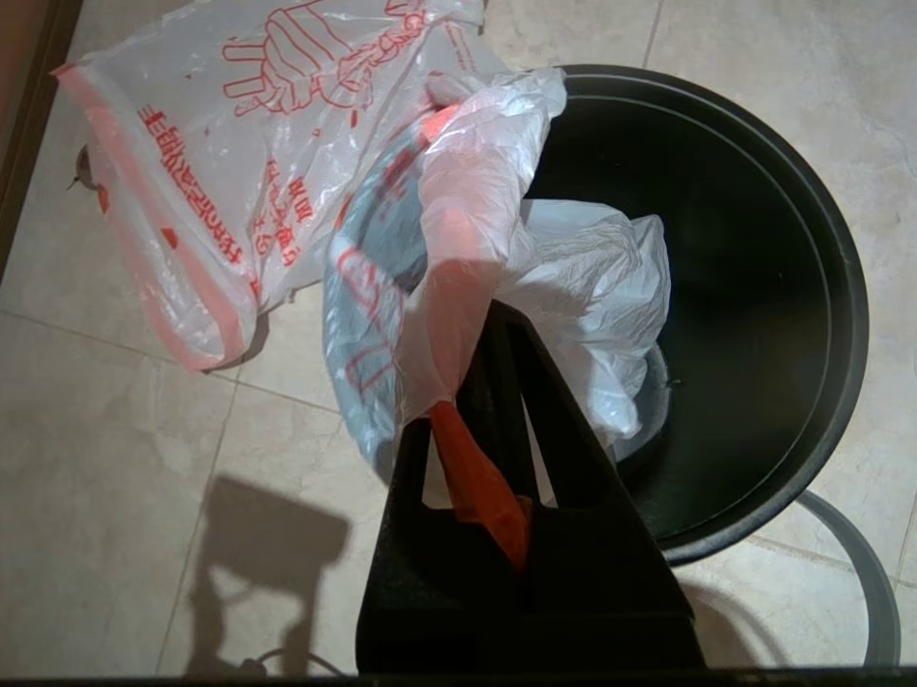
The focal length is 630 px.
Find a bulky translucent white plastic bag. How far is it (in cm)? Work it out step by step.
Location: (249, 100)
Endpoints: (115, 230), (480, 42)
Apparent size = sqrt((480 - 115)**2 + (230 - 42)**2) = 411 px
True size ~ 40.9 cm
Depth = focal length * true size / apparent size = 630 * 40.9 / 411 = 62.7 cm
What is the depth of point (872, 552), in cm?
51.0
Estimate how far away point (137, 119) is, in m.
0.632
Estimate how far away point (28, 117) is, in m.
0.655
